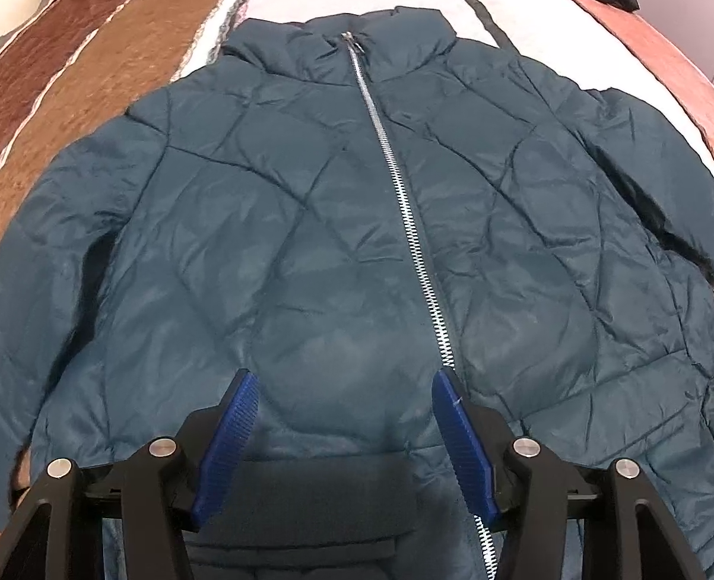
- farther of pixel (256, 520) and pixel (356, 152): Pixel (356, 152)
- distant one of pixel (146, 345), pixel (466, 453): Pixel (146, 345)
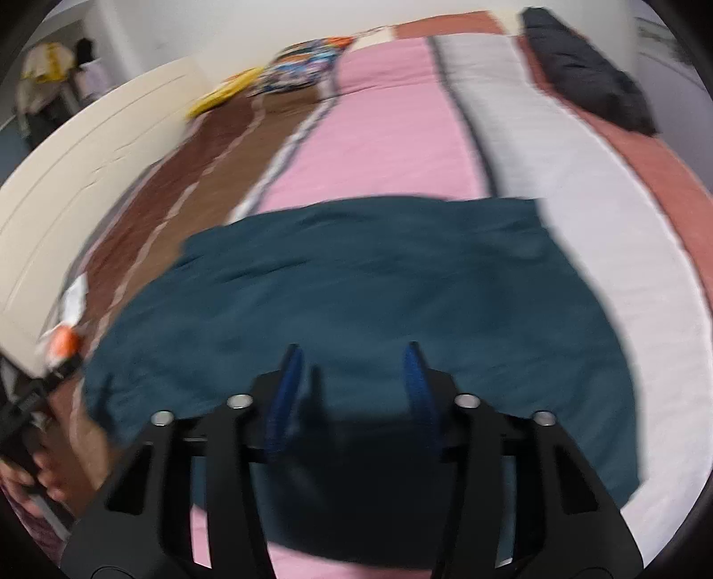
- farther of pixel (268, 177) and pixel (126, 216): Pixel (126, 216)
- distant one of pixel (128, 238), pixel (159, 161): Pixel (159, 161)
